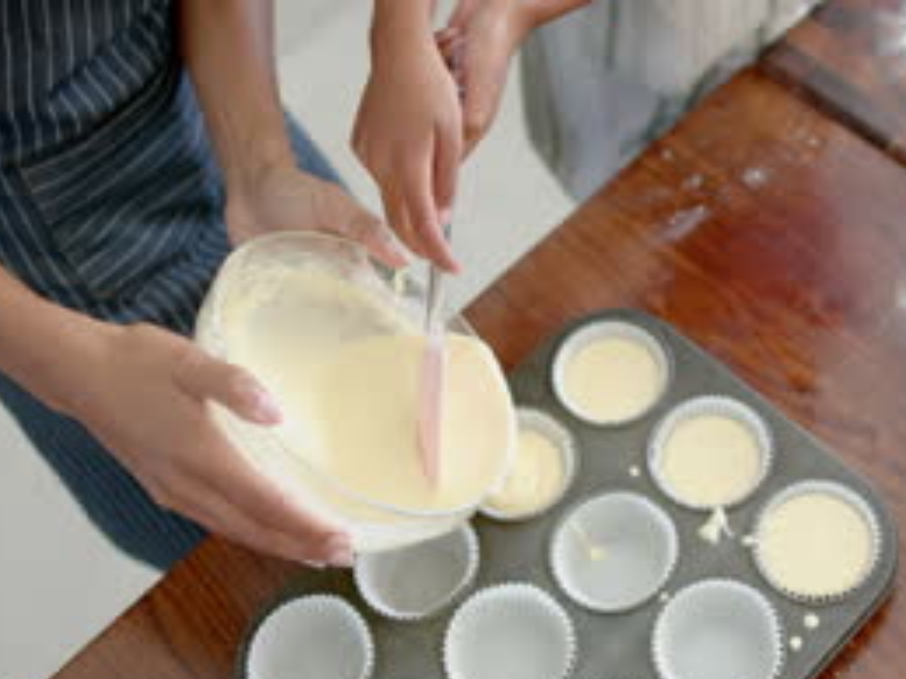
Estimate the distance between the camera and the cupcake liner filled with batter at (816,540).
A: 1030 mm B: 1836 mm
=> A
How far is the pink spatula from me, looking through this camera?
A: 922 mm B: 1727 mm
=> A
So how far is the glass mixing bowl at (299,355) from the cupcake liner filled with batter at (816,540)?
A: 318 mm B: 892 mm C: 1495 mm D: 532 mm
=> A
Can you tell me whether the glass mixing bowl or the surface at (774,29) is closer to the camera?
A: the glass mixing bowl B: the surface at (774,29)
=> A
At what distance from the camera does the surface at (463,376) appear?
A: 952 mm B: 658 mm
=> A
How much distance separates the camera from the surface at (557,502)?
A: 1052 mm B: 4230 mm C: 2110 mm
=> A
